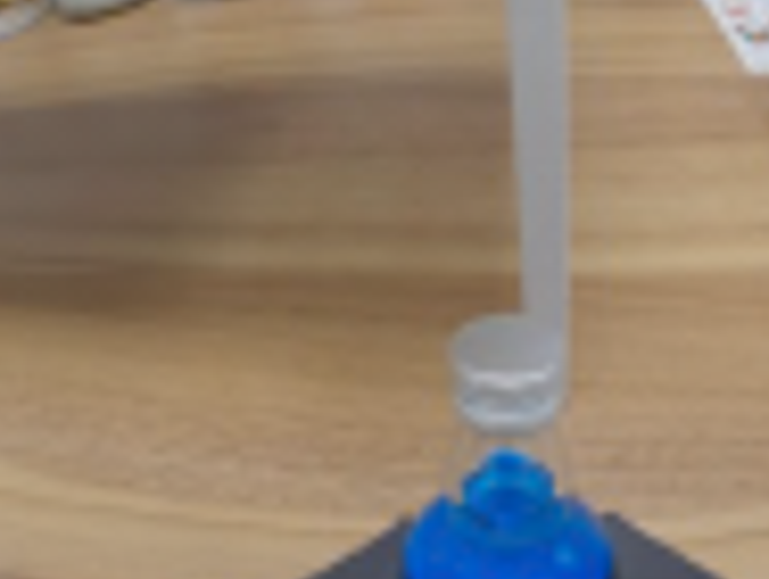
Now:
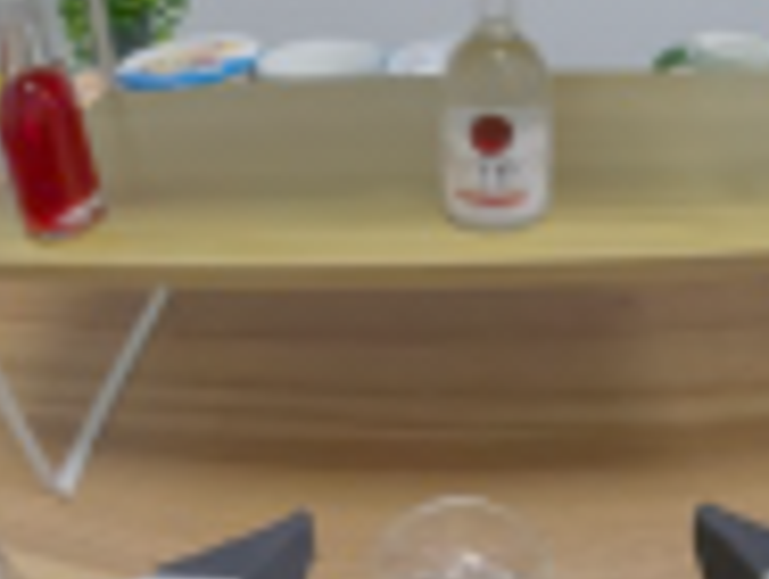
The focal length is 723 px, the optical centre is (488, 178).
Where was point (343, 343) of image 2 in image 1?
out of view
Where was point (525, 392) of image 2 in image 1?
[91, 224]
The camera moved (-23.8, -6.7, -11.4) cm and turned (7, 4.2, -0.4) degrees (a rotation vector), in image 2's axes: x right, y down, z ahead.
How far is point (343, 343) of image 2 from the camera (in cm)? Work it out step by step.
In image 1: out of view, so can't triangulate
Estimated depth ≈ 45.0 cm
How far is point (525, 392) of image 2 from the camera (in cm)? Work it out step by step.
In image 1: (91, 224)
Lens distortion: too large to triangulate
Estimated depth ≈ 41.0 cm
